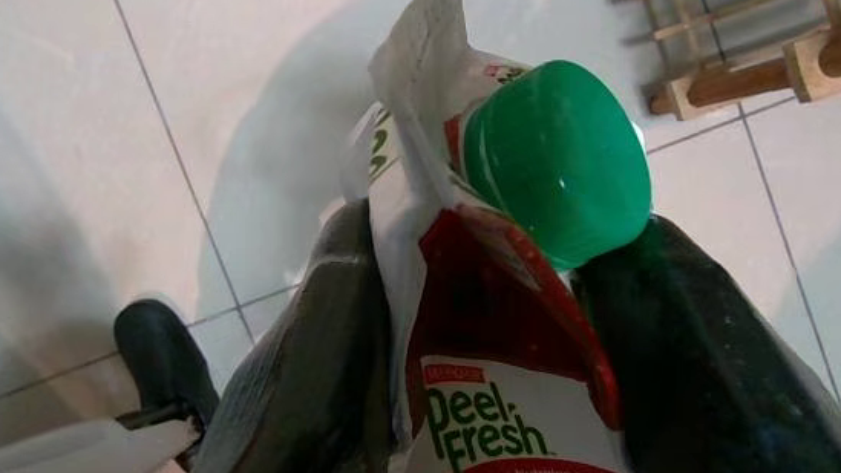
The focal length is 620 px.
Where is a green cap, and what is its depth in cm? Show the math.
Position in the image: (553, 155)
Opposite edges: (499, 90), (630, 241)
Size in the image = sqrt((630 - 499)**2 + (241 - 90)**2) = 200 px
Physical size ~ 2.5 cm
Distance = focal length * physical size / size in the image = 620 * 2.5 / 200 = 7.8 cm
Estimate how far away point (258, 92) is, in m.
0.64
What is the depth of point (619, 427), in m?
0.09
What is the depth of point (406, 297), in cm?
7.3
